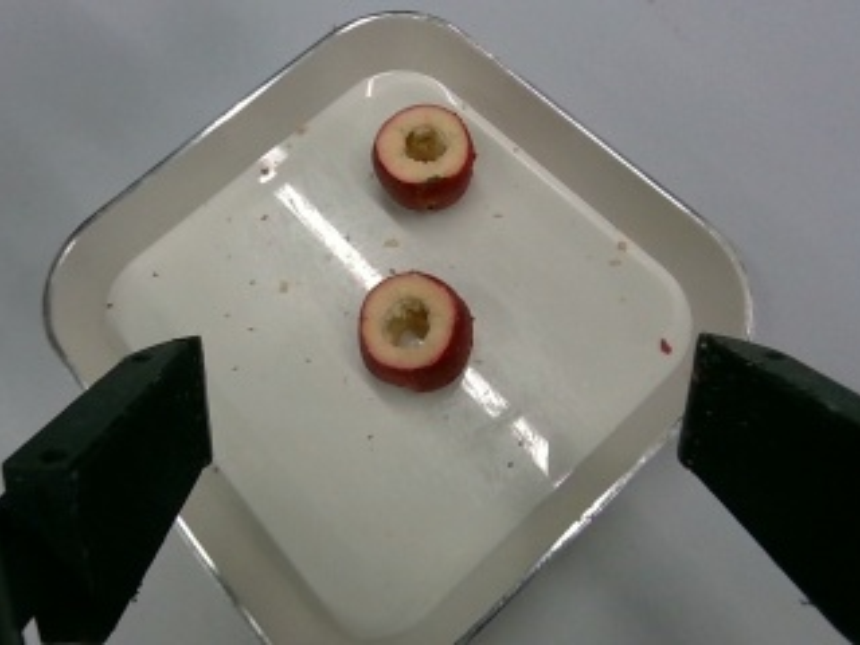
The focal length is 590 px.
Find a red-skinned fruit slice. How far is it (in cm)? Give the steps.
Position in the image: (415, 329)
Edges: (415, 272), (415, 388)
Apparent size = 388 - 272 = 116 px
Real size ≈ 2.9 cm
Distance = focal length × real size / apparent size = 590 × 2.9 / 116 = 14.8 cm
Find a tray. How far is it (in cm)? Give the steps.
Position in the image: (385, 503)
Edges: (180, 524), (585, 131)
Apparent size = √((585 - 180)² + (524 - 131)²) = 564 px
Real size ≈ 15.0 cm
Distance = focal length × real size / apparent size = 590 × 15.0 / 564 = 15.7 cm
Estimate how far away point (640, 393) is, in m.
0.15
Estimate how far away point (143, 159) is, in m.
0.20
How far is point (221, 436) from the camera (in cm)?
16.2
